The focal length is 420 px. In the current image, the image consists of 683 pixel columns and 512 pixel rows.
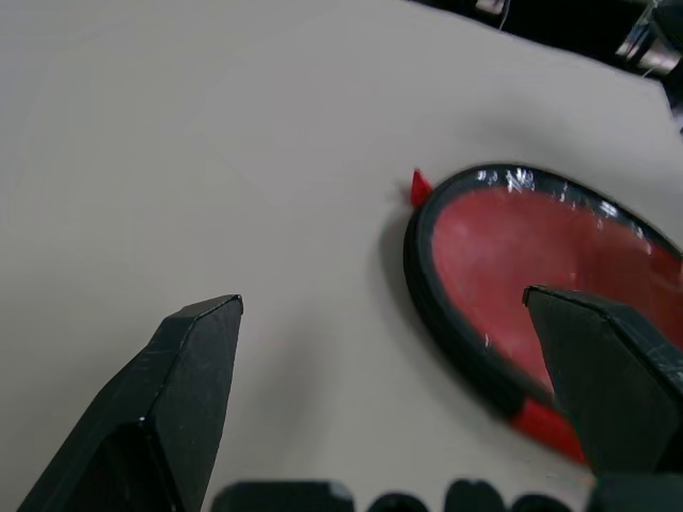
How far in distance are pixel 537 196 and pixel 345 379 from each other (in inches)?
7.12

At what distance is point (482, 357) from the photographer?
169 millimetres

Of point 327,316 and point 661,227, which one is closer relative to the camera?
point 327,316

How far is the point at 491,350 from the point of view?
173 millimetres

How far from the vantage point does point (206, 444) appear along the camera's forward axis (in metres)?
0.07

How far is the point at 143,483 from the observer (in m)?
0.06

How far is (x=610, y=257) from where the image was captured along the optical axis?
0.25m

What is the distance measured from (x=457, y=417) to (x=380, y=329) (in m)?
0.05

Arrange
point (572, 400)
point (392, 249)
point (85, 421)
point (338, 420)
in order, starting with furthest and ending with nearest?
point (392, 249), point (338, 420), point (572, 400), point (85, 421)

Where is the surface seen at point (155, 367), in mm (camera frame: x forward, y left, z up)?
(66, 30, -17)

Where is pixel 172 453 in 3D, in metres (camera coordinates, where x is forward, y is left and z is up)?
(0.062, 0.025, -0.029)

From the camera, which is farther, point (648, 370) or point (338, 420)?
point (338, 420)

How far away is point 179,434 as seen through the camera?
0.214 feet

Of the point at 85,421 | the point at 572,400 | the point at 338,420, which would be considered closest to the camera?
the point at 85,421

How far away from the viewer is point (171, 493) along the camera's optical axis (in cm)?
6.3

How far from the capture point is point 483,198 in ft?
0.83

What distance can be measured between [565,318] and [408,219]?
16.9 cm

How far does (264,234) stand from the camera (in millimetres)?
220

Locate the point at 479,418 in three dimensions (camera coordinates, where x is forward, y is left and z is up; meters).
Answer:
(0.175, -0.058, -0.068)

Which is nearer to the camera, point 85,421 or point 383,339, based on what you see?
point 85,421

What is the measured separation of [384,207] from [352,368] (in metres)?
0.11
